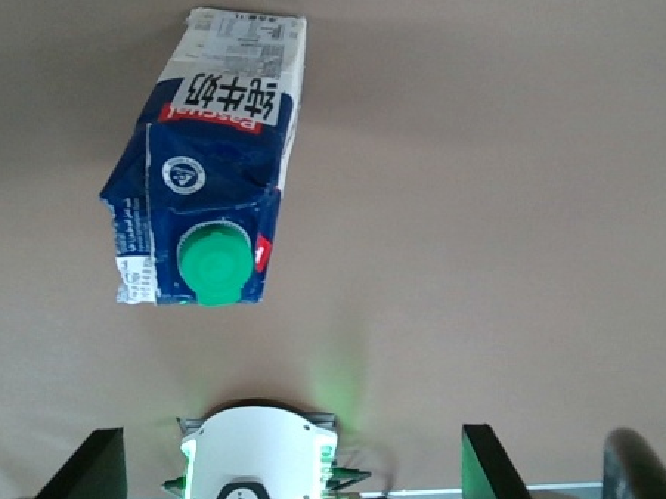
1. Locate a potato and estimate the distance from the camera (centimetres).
not found
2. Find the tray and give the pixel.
not in view
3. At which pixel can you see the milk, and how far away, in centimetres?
<204, 173>, 24 cm
